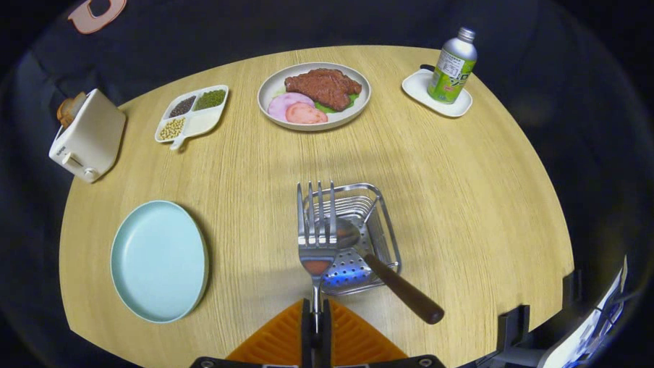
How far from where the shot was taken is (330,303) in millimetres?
127

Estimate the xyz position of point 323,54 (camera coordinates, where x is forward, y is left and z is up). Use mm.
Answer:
(527, 6, 385)

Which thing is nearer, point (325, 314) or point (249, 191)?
point (325, 314)

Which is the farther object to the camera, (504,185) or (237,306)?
(504,185)

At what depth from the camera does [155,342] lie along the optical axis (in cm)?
21.8

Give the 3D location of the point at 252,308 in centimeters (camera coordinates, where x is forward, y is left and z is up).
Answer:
(25.1, 9.4, -17.9)

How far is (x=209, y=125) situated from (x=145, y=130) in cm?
23.2

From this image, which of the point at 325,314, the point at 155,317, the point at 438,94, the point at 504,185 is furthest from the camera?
the point at 438,94

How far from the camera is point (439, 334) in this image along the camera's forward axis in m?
0.21

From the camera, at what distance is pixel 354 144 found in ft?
1.20

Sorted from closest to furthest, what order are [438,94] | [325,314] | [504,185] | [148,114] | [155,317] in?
[325,314] < [155,317] < [504,185] < [438,94] < [148,114]

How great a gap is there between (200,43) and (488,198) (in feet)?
2.63

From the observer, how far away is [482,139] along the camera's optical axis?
1.213ft

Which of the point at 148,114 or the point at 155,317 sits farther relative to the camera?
the point at 148,114

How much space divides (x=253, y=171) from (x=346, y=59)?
0.40m

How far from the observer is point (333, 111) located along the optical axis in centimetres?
39.3

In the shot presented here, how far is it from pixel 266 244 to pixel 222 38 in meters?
0.63

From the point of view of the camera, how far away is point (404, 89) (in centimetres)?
41.7

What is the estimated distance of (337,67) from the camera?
0.44 metres

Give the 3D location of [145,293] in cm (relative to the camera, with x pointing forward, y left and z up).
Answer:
(25.1, 28.6, -18.8)

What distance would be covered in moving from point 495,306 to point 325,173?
33.8 cm

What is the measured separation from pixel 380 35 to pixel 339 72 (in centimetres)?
28.2

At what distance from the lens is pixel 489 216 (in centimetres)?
29.5
